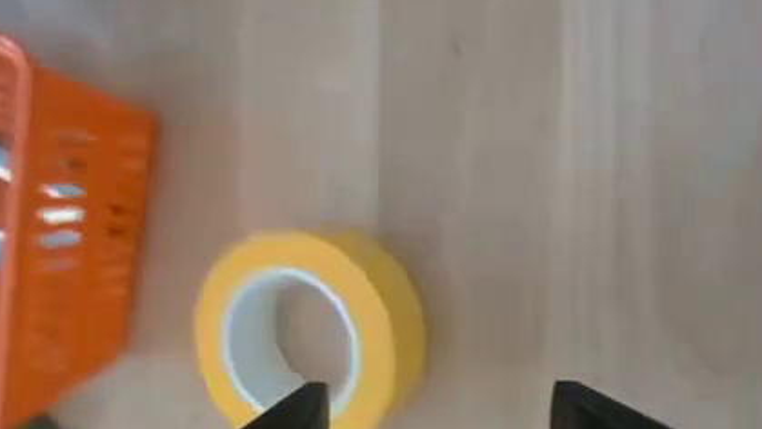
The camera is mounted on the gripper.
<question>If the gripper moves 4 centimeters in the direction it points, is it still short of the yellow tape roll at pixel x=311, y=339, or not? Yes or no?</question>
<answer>Yes.</answer>
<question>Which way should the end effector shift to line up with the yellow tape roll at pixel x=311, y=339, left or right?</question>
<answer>For the yellow tape roll at pixel x=311, y=339, it's left.</answer>
